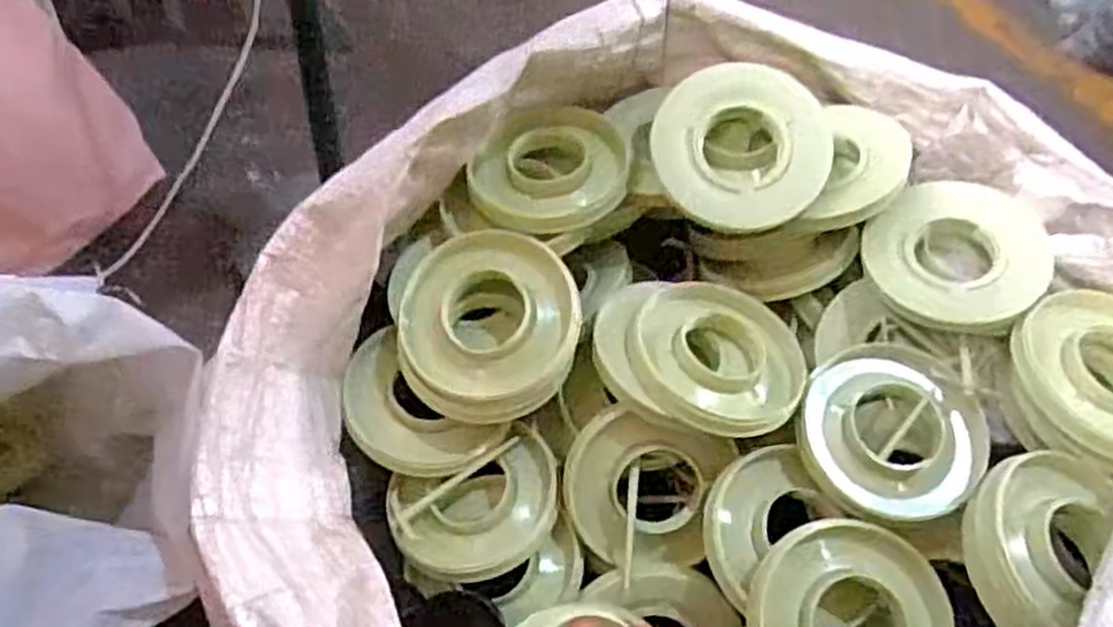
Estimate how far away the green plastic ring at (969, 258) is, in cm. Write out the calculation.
Edges: (861, 258), (1054, 258)
True size ≈ 14.5 cm
Size in the image = 1054 − 861 = 193 px
Focal length ≈ 840 px
Depth = focal length × true size / size in the image = 840 × 14.5 / 193 = 63.1 cm
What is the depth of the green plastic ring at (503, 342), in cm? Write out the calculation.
Edges: (491, 228), (490, 424)
True size ≈ 14.4 cm
Size in the image = √((491 − 490)² + (424 − 228)²) = 196 px
Depth = focal length × true size / size in the image = 840 × 14.4 / 196 = 61.7 cm
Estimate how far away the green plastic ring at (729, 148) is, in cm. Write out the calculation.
Edges: (649, 145), (833, 145)
True size ≈ 13.9 cm
Size in the image = 833 − 649 = 184 px
Depth = focal length × true size / size in the image = 840 × 13.9 / 184 = 63.5 cm
